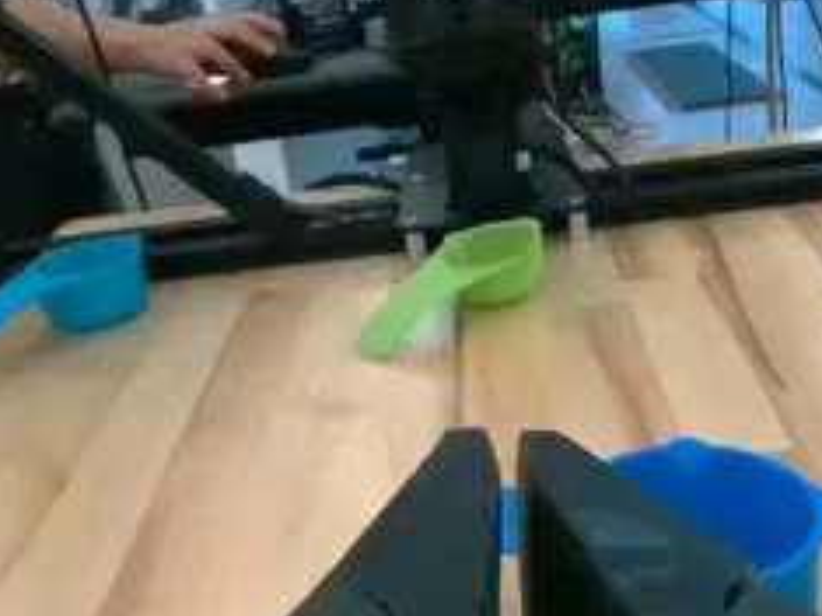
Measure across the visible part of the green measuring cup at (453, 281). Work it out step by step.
Physical size ≈ 10.6 cm
Opposite edges: (369, 318), (539, 244)
Size in pixels = √((539 - 369)² + (318 - 244)²) = 185 px
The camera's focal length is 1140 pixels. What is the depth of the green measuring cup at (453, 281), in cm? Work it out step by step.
Distance = focal length × physical size / size in pixels = 1140 × 10.6 / 185 = 65.3 cm
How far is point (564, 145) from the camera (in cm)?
77.9
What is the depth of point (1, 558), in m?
0.469
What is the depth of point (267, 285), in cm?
74.3
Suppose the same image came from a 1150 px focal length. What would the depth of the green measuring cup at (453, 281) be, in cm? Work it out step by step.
Distance = focal length × physical size / size in pixels = 1150 × 10.6 / 185 = 65.9 cm
